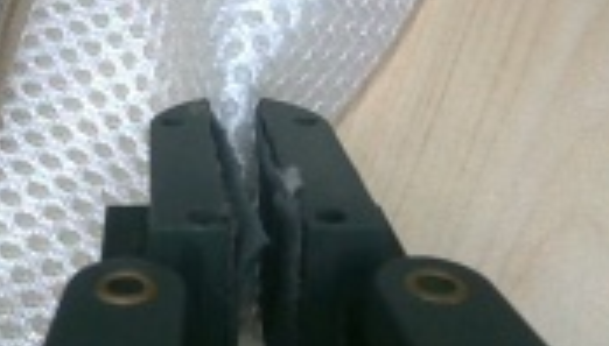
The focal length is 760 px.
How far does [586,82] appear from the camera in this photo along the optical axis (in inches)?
5.03

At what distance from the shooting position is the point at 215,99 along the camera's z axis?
0.091 metres

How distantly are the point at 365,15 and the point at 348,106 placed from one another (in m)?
0.012

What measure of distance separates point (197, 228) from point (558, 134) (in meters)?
0.071

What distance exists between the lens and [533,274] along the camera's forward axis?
0.118 m

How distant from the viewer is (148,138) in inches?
3.37

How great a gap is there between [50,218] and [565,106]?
82 millimetres

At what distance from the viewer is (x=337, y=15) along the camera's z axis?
98mm

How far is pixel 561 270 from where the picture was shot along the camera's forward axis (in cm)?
11.9

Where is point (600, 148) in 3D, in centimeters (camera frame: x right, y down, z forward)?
(4.4, -0.4, 12.5)

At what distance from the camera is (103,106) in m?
0.090

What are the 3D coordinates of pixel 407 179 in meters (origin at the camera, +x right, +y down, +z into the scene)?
(0.013, 0.001, 0.104)

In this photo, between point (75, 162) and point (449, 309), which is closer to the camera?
point (449, 309)

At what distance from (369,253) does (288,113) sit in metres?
0.022

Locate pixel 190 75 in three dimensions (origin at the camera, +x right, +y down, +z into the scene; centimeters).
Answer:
(-1.4, -1.2, 9.2)

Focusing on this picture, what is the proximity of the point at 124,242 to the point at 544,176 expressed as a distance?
0.226 feet

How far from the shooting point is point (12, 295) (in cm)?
8.3

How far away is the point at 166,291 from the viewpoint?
67 millimetres

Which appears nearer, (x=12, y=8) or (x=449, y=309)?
(x=449, y=309)

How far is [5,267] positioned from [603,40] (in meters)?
0.099
